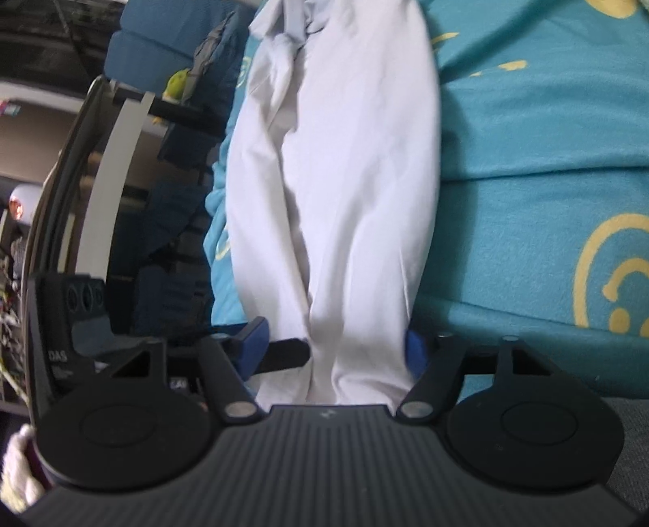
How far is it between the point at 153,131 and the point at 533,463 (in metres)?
1.803

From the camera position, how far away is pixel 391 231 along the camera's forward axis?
149mm

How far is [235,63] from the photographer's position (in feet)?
3.023

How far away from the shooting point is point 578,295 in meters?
0.103

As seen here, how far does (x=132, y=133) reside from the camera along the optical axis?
669mm

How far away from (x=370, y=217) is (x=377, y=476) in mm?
133

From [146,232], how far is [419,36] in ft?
4.058

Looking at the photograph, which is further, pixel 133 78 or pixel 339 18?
pixel 133 78

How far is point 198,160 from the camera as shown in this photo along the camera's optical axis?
1.395 metres

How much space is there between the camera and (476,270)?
0.147 metres

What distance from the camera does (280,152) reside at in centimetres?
27.8

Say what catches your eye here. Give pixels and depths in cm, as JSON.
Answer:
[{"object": "teal bedspread", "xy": [527, 161], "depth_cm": 12.7}]

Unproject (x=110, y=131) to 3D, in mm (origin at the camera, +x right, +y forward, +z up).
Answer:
(-678, 697, 373)

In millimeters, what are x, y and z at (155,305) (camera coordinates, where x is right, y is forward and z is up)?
(-714, 1078, -220)

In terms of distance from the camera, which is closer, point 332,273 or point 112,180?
point 332,273

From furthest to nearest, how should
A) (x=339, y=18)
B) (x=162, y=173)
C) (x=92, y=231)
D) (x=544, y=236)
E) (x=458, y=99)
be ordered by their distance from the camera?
1. (x=162, y=173)
2. (x=92, y=231)
3. (x=339, y=18)
4. (x=458, y=99)
5. (x=544, y=236)

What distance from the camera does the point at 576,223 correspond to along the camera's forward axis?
0.354 ft

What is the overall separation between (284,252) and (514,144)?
165 mm
